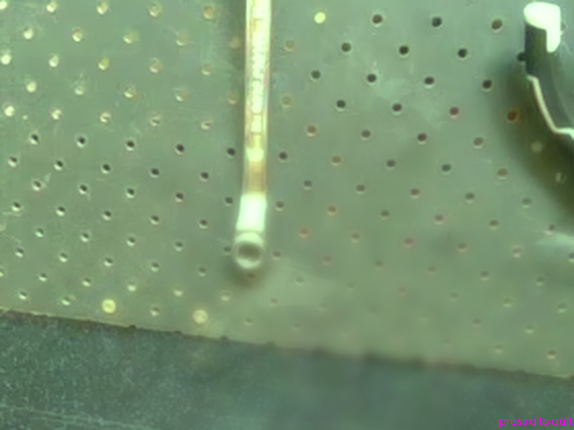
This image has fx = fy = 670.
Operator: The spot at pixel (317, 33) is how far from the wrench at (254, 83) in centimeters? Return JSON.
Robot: {"estimate_cm": 3.7}
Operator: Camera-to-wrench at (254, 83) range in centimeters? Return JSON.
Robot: {"estimate_cm": 31.6}
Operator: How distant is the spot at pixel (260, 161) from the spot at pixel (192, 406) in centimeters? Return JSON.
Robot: {"estimate_cm": 12.4}
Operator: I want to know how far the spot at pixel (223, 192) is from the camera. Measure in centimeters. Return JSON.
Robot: {"estimate_cm": 34.2}
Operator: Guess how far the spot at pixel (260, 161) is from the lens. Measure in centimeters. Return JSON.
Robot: {"estimate_cm": 32.9}
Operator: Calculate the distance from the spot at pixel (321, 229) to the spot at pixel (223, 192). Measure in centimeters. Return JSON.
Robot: {"estimate_cm": 5.4}
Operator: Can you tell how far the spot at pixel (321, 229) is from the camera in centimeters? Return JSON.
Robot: {"estimate_cm": 34.2}
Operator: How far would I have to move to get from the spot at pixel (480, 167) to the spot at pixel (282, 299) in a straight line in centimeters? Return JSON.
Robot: {"estimate_cm": 11.9}
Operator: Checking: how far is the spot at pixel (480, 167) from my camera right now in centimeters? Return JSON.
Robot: {"estimate_cm": 32.6}
